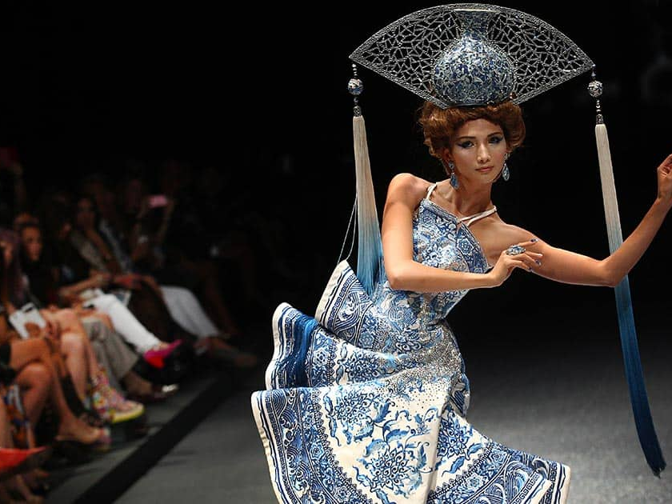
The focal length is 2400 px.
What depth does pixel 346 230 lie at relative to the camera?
23.1 ft

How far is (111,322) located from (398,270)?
5157 mm

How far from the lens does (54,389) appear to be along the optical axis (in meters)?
9.59

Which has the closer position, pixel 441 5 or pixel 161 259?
pixel 441 5

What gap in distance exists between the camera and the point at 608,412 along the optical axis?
34.6ft

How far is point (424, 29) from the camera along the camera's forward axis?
652 centimetres

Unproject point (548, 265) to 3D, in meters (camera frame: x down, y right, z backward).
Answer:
(0.04, 0.58, -6.55)

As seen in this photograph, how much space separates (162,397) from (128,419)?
1407 millimetres

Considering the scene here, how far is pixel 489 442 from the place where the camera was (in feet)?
20.6

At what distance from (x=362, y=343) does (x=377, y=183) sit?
73cm

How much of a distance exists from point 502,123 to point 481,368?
632cm

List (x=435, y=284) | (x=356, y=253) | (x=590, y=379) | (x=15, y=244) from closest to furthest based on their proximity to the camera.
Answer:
(x=435, y=284)
(x=356, y=253)
(x=15, y=244)
(x=590, y=379)

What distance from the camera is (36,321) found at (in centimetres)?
969

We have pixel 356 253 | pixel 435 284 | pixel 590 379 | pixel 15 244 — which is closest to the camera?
pixel 435 284

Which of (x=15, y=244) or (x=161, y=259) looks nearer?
(x=15, y=244)

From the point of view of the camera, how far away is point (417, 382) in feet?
20.7

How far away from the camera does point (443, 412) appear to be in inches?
249

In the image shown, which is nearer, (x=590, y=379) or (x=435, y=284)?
(x=435, y=284)

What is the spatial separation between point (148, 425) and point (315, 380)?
456 centimetres

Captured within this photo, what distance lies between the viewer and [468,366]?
1261cm

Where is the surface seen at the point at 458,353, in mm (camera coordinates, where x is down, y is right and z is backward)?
(279, 338, -6627)

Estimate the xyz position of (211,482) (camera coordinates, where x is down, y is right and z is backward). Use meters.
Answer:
(0.93, -0.50, -9.72)

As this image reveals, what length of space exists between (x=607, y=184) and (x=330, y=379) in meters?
0.92
